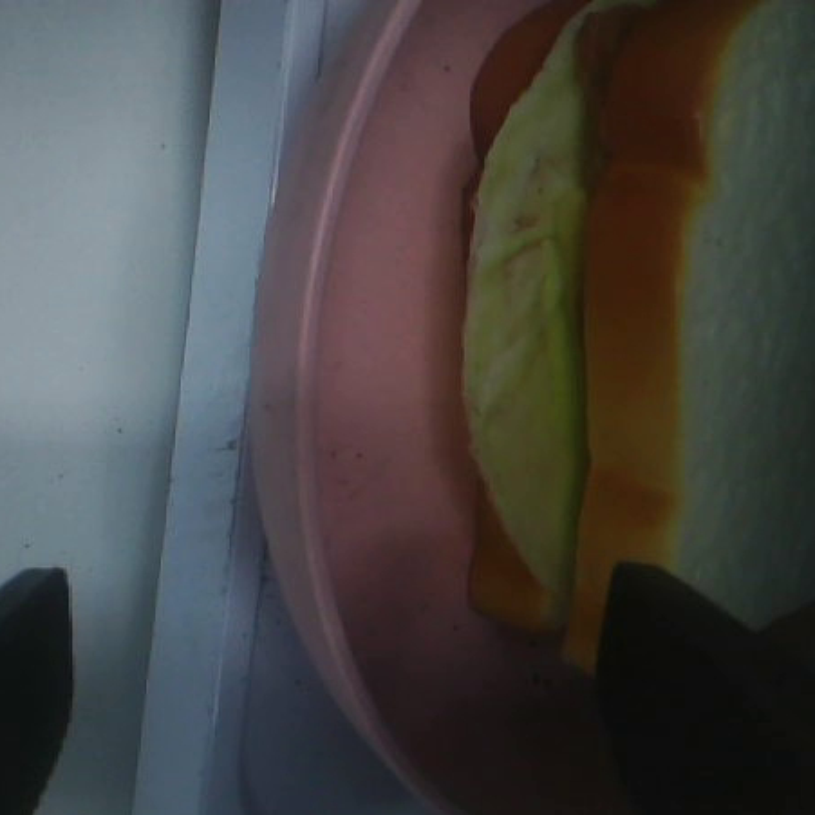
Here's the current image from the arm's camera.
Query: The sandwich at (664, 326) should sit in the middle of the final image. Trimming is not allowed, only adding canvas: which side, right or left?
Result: Right
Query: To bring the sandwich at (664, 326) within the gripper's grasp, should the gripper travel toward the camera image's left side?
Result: No
